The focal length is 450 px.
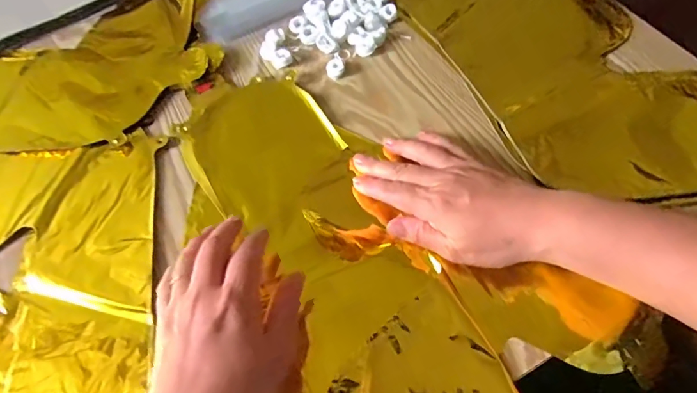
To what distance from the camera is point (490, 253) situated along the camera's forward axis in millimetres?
307

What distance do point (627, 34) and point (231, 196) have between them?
0.426m

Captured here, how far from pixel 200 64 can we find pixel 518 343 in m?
0.392

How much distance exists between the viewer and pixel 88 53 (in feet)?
1.598

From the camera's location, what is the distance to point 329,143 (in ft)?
1.332

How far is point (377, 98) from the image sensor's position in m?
0.437

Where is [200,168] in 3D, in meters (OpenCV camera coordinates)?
(-0.134, -0.026, 0.405)

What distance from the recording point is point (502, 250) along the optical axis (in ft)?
0.992

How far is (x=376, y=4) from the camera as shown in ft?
1.617

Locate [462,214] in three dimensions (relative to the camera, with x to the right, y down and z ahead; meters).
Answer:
(0.080, 0.012, 0.314)

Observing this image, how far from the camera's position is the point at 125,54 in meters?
0.477

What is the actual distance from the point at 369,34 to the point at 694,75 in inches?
12.49

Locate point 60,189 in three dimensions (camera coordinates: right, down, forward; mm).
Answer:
(-255, -7, 395)

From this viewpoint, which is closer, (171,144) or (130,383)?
(130,383)

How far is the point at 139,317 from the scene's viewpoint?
0.331 m

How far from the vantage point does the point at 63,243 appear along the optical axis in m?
0.368

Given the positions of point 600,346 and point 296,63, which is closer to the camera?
point 600,346

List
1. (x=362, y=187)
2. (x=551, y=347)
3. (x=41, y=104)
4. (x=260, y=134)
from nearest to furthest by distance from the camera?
1. (x=551, y=347)
2. (x=362, y=187)
3. (x=260, y=134)
4. (x=41, y=104)

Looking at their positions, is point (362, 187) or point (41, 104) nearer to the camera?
point (362, 187)

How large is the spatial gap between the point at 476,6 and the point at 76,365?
0.491m

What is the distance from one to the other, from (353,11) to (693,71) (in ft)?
1.119

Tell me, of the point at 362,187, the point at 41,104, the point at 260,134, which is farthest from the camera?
the point at 41,104

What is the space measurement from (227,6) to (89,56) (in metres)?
0.158
